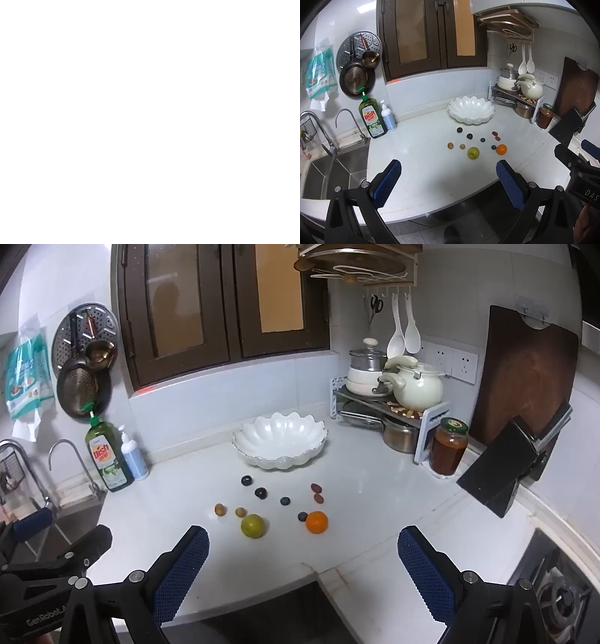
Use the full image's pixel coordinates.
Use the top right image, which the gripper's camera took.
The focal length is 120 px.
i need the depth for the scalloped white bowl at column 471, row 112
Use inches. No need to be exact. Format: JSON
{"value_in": 28}
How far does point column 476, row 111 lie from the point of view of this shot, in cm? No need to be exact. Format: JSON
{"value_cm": 72}
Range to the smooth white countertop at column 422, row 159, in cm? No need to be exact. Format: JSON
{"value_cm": 45}
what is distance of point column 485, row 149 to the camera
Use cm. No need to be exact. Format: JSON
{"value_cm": 48}
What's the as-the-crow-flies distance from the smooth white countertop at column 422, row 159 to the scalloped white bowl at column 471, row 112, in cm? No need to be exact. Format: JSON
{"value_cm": 43}
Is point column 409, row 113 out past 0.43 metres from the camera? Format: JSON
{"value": true}
